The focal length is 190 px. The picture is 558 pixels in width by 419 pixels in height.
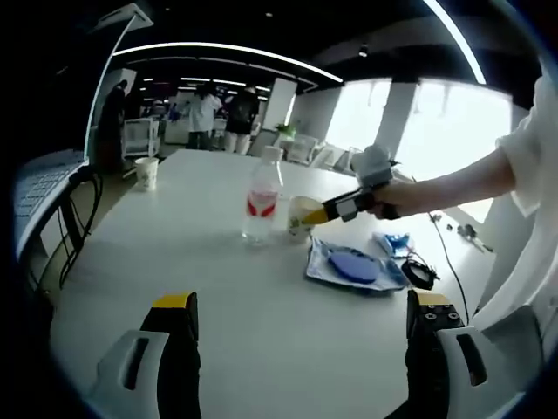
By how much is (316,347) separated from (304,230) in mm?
224

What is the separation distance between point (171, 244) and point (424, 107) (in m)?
3.34

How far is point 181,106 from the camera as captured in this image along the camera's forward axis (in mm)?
3524

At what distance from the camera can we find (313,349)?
179 millimetres

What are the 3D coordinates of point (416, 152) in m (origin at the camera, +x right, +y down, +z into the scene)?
(1.835, -0.964, 2.285)

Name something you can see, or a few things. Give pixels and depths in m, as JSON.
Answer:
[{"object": "cup", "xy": [302, 216], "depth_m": 0.343}]

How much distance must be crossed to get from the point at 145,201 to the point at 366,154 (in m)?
0.50

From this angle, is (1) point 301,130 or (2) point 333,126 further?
(1) point 301,130

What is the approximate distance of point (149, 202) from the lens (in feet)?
1.12

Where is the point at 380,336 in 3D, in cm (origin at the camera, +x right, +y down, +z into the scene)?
(12.4, 17.8, 20.9)

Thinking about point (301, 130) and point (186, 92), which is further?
point (301, 130)

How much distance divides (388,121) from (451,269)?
3123mm

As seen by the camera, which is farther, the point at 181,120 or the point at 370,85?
the point at 181,120

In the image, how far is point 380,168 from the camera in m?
0.29

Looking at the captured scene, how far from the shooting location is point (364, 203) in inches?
11.56

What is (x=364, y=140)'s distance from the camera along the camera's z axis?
3.33 m

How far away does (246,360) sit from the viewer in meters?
0.15

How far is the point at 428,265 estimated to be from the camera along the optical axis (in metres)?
0.40
